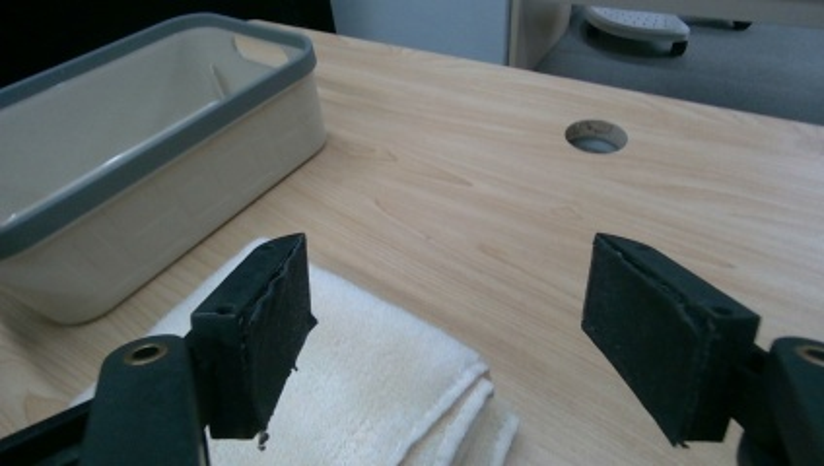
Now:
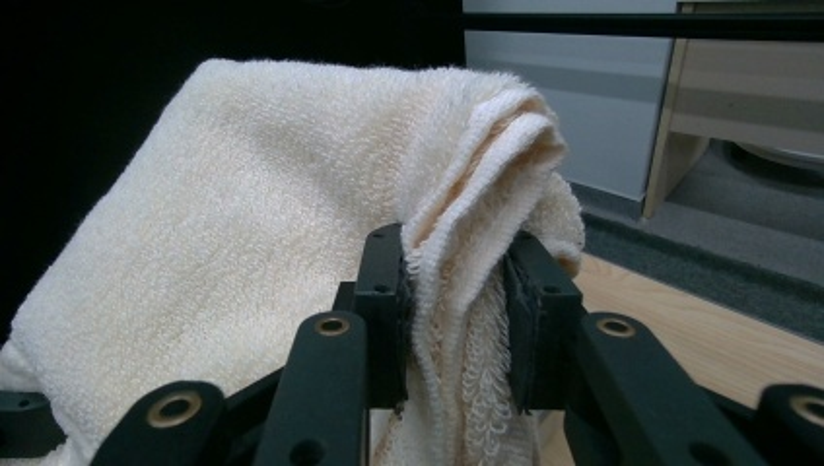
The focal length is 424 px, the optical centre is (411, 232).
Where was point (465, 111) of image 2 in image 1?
moved
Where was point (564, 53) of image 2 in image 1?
out of view
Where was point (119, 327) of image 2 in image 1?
out of view
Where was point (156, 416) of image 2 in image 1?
on the gripper
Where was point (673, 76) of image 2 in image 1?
out of view
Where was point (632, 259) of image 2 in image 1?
hidden
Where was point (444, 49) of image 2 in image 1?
out of view
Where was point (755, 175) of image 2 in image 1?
[604, 50]
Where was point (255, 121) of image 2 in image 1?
out of view
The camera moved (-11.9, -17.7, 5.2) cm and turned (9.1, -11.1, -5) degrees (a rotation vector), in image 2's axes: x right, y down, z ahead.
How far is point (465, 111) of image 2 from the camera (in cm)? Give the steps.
Same point in image 1: it moved, so can't triangulate
Depth ~ 8.3 cm
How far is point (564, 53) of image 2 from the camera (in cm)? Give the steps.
Same point in image 1: out of view, so can't triangulate
Depth ~ 129.7 cm
